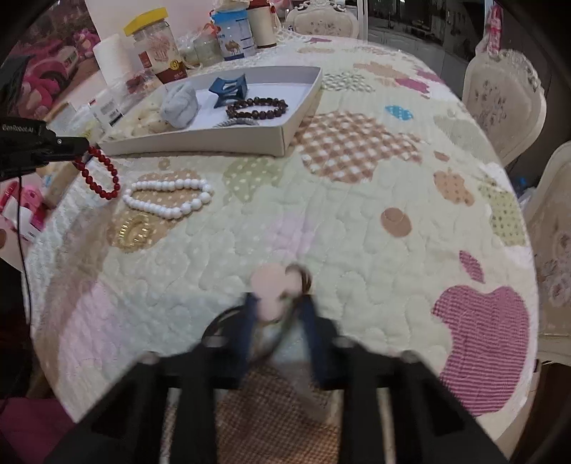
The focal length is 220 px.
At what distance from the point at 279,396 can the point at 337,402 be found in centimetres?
3.4

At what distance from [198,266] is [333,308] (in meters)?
0.10

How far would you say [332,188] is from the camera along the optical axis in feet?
0.55

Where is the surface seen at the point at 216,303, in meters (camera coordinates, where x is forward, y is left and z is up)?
(0.136, 0.039, -0.039)

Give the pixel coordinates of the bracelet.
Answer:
[98,175]

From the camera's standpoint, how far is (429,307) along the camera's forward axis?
0.11 meters

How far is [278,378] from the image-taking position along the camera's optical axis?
0.356ft

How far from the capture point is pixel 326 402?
0.10m

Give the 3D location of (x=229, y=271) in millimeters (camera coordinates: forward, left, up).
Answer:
(146, 31, -18)

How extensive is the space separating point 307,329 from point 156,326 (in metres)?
0.11

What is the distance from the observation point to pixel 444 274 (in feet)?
0.40

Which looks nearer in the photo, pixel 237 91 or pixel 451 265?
pixel 451 265

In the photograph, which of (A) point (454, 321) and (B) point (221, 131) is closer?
(A) point (454, 321)

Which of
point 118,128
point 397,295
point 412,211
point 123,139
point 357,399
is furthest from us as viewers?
point 118,128

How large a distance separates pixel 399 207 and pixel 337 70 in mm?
356

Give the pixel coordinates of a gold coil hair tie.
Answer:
(134, 232)

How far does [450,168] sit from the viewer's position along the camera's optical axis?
16.5cm

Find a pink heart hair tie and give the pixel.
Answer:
(273, 289)

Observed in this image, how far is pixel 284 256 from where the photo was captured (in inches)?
5.74

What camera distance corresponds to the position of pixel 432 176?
163 mm
